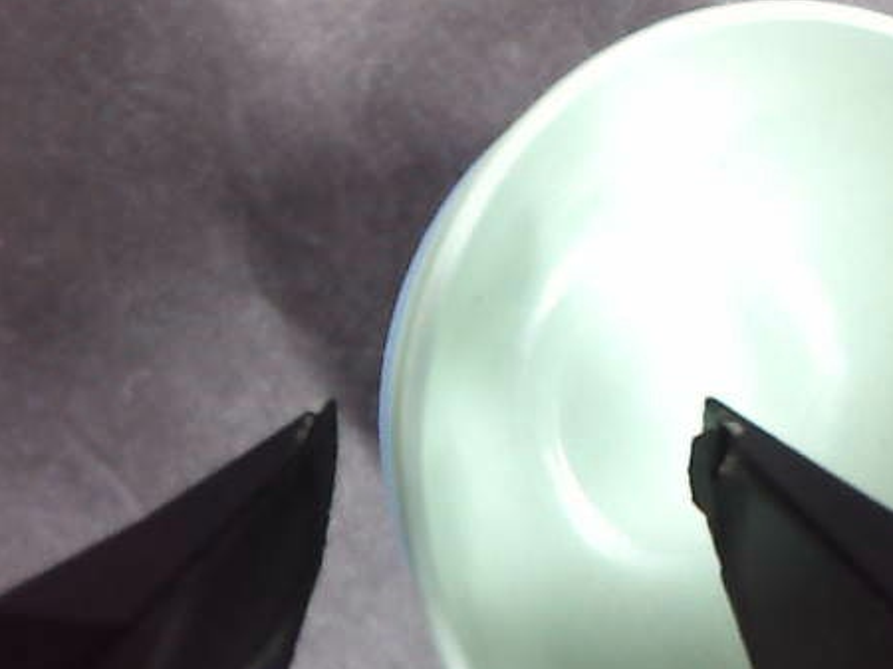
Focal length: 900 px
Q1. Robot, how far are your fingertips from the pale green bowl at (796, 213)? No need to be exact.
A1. 11cm

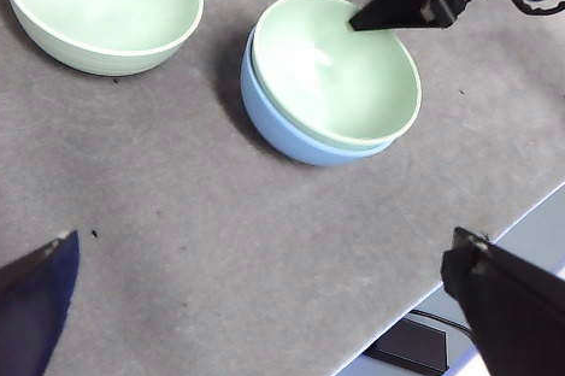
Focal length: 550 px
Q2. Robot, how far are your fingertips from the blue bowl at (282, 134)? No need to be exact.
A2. 26cm

